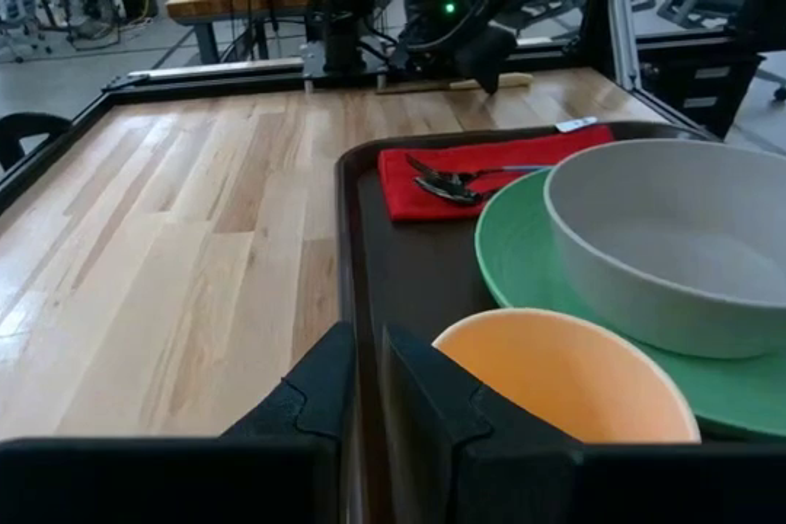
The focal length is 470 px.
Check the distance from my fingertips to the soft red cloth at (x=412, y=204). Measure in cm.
32.2 centimeters

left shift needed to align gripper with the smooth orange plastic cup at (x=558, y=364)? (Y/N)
N

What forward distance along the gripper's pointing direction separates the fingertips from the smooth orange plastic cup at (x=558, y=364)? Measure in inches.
2.7 inches

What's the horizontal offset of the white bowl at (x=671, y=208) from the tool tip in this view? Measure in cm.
23.1 centimeters right

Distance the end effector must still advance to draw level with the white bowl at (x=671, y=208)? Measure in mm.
229 millimeters

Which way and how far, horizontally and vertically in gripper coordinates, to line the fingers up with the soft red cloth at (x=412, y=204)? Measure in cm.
6.1 centimeters right and 3.6 centimeters down

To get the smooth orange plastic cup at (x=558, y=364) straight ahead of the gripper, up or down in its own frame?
down

